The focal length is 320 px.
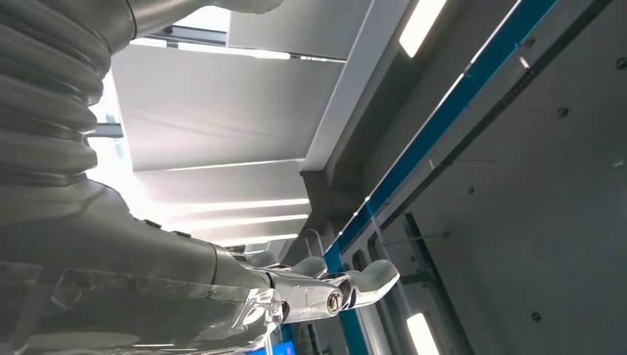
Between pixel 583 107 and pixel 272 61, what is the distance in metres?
2.205

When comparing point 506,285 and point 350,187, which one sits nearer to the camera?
point 506,285

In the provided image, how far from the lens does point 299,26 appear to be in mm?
2604

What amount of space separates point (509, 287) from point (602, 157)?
0.956m

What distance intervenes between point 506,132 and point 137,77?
2.828 m

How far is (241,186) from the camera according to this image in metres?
3.763

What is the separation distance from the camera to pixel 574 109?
1.710 meters

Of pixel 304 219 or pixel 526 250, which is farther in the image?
pixel 304 219

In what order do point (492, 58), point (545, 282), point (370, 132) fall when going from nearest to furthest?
point (492, 58), point (545, 282), point (370, 132)

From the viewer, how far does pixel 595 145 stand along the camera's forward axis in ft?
5.349

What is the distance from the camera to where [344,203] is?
13.769 ft

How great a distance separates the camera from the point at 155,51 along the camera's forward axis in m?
2.484

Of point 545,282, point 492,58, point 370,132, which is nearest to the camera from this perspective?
point 492,58

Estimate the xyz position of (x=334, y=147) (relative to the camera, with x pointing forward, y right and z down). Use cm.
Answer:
(374.8, 26.1, -40.1)

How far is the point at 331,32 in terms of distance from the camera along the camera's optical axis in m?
2.702

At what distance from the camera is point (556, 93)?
1795 mm

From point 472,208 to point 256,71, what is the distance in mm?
2103

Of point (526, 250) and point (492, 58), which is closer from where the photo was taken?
point (492, 58)

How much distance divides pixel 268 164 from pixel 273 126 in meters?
0.639

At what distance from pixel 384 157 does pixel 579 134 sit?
6.168 feet

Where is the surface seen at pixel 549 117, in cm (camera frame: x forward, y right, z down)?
(182.9, 137.8, -37.0)

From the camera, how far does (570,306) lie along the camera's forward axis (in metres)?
1.747

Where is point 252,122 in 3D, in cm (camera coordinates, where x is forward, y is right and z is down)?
(331.0, -62.1, -61.6)
